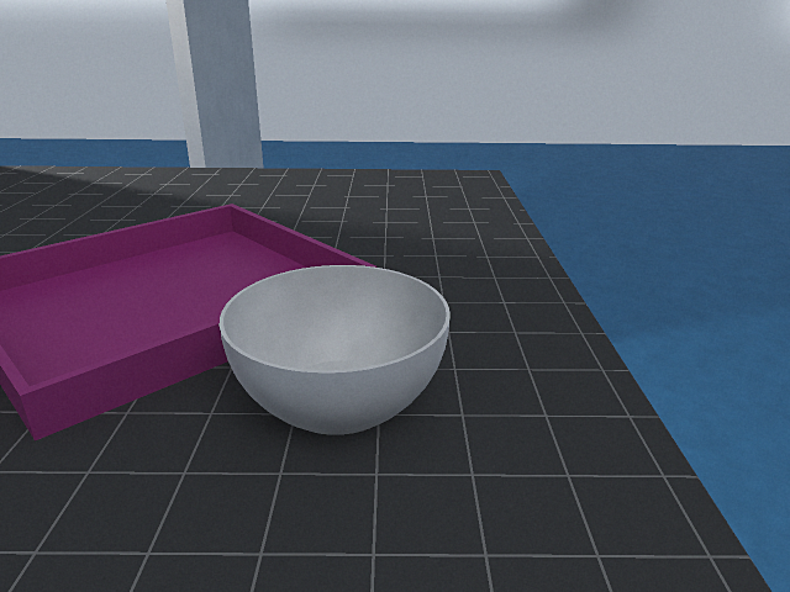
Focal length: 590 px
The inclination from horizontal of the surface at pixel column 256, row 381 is 81 deg.
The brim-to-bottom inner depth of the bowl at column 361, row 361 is 5.7 centimeters.
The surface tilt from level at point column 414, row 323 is 69 deg.
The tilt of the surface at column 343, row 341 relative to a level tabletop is 51 deg.
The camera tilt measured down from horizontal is 26 deg.
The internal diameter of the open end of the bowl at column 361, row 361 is 12.3 centimeters.
